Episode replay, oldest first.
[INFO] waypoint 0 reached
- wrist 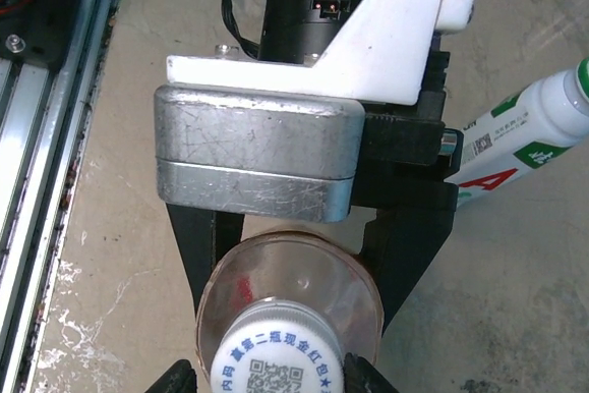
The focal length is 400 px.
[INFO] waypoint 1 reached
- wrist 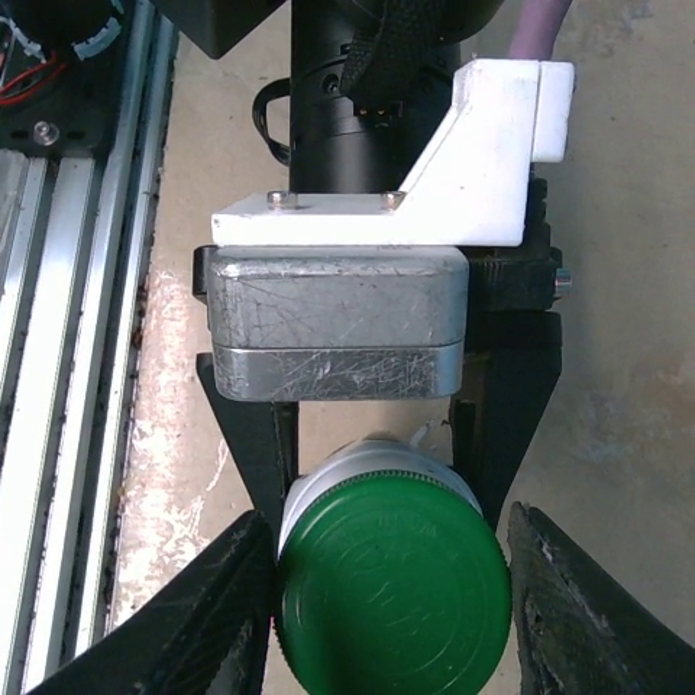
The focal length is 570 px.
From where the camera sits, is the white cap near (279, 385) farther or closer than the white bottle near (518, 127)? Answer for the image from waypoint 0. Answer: Closer
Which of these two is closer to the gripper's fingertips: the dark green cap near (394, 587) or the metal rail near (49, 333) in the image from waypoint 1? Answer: The dark green cap
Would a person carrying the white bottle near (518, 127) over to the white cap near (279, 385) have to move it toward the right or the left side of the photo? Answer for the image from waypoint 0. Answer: Left
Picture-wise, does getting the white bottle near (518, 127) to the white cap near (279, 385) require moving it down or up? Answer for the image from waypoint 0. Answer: Down
